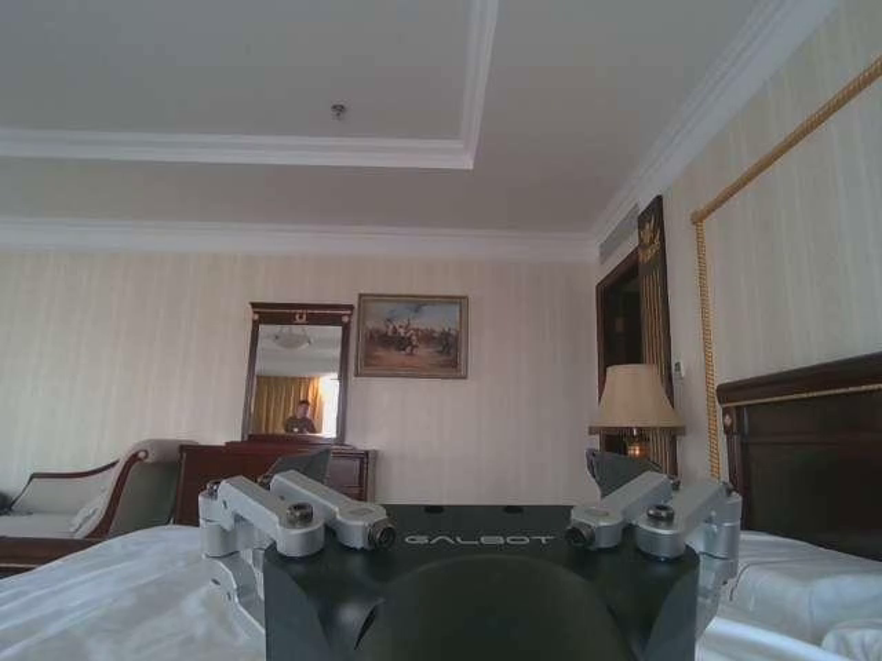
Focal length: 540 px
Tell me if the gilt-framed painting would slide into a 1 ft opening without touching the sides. no
